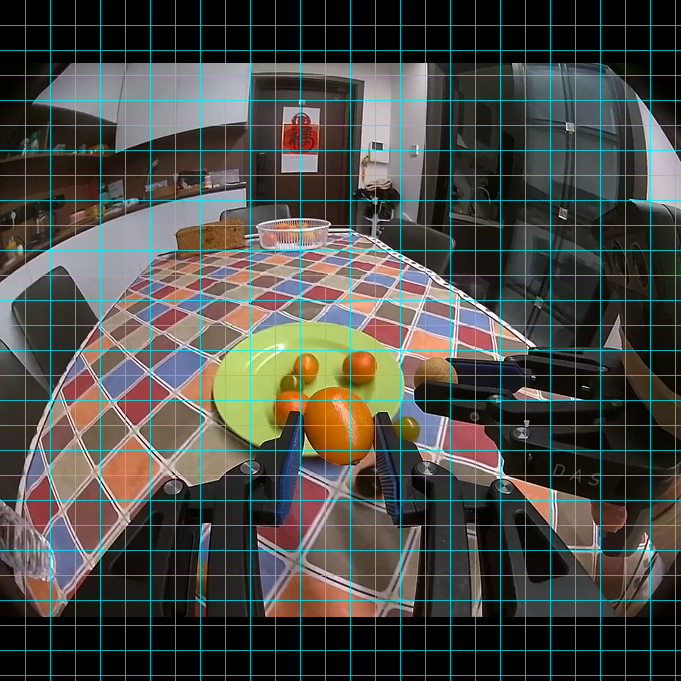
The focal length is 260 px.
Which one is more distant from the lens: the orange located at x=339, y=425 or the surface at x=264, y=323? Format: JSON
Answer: {"value": "surface at x=264, y=323"}
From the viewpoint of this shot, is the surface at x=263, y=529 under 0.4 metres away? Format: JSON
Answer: {"value": true}
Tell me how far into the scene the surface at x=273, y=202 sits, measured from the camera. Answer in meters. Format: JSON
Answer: {"value_m": 2.07}
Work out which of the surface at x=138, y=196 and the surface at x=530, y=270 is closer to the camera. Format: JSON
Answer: {"value": "surface at x=530, y=270"}
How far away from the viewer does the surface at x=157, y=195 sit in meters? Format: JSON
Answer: {"value_m": 1.40}
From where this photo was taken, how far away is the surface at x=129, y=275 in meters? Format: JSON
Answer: {"value_m": 1.32}
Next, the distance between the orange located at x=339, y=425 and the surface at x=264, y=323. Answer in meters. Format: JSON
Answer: {"value_m": 0.34}
